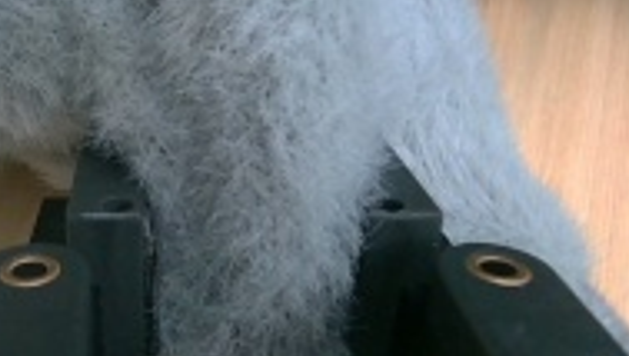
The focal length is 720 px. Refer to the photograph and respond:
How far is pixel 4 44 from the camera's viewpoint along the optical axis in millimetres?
84

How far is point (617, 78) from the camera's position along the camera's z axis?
28.0 centimetres

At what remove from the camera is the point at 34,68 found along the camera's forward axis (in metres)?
0.086

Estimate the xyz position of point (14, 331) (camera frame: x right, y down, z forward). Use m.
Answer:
(-0.027, 0.014, 0.062)

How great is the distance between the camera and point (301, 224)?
8.5 centimetres

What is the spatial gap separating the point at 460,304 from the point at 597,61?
22.4cm

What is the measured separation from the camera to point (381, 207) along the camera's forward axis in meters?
0.090

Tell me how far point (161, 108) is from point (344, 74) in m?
0.023

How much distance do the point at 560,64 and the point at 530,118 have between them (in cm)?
3.2

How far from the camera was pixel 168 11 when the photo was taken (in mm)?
85

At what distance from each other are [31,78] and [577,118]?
0.681ft

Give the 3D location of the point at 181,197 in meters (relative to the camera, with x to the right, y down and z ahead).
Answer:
(-0.016, 0.002, 0.086)

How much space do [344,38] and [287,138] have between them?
0.015m

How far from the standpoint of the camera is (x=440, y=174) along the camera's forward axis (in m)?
0.116

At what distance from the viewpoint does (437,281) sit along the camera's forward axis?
80 millimetres

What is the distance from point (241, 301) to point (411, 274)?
0.020m

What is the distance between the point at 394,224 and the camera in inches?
3.40

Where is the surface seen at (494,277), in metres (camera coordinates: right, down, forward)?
(0.018, 0.010, 0.081)
